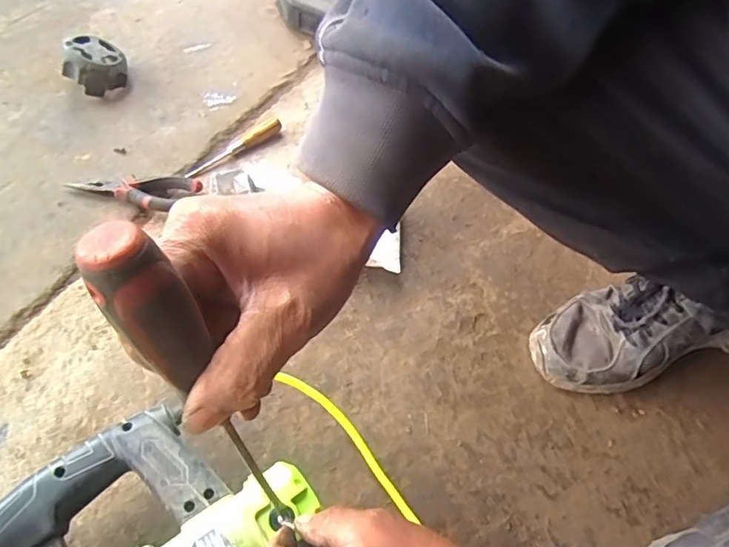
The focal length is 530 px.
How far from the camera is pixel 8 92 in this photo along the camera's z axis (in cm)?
74.7

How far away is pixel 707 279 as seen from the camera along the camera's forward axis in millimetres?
475

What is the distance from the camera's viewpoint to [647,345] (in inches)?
19.86

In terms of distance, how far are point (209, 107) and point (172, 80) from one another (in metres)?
0.084

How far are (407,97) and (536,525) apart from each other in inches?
15.60

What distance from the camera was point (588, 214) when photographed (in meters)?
0.459

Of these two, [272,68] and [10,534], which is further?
[272,68]

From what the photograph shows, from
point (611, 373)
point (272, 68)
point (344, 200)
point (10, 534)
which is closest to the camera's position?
point (344, 200)

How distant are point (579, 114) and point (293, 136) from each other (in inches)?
18.87

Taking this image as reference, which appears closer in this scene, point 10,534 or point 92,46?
point 10,534

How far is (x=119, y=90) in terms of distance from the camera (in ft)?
2.474

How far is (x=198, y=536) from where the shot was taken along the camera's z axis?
37.3 centimetres

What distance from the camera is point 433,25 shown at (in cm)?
25.4

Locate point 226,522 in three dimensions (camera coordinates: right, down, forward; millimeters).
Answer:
(-98, 176, 377)

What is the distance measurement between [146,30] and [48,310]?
526mm

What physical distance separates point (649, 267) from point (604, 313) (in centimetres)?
7.6

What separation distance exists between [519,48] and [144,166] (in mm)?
547

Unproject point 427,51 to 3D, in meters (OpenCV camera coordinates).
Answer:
(0.030, -0.106, 0.253)

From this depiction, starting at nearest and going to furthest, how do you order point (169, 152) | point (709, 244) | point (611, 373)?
point (709, 244) → point (611, 373) → point (169, 152)

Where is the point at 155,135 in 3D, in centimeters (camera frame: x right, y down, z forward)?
(-28.2, -18.7, 71.7)

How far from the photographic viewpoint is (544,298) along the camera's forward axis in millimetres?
613

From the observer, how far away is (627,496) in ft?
1.613
